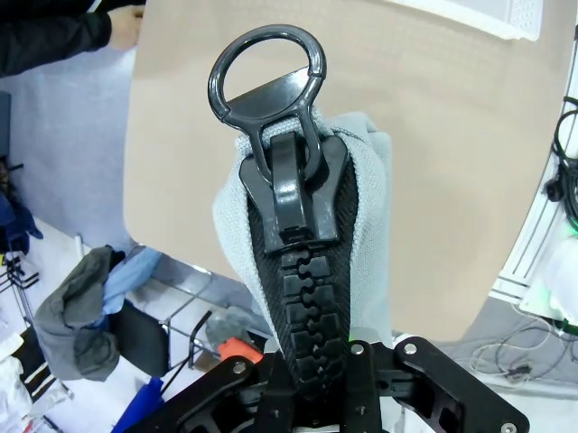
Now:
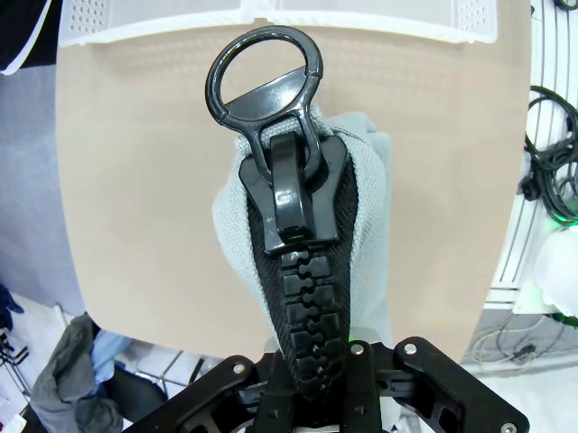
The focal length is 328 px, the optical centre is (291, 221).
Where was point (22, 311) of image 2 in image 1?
[41, 237]
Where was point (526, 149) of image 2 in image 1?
[555, 152]
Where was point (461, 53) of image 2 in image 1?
[509, 48]
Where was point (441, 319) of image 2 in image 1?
[454, 285]
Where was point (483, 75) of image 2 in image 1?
[525, 70]
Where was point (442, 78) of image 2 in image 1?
[490, 65]
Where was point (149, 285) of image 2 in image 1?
[194, 202]
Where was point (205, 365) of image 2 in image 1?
[213, 317]
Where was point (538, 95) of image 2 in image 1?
[575, 107]
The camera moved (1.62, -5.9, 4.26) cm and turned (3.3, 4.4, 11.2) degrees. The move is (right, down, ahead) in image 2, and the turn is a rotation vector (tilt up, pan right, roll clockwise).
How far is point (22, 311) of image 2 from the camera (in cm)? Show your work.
Same point in image 1: (41, 237)
Lens distortion: too large to triangulate
Depth ≈ 187.7 cm
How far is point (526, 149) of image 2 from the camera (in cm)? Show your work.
Same point in image 1: (555, 152)
Lens distortion: too large to triangulate
Depth ≈ 40.5 cm
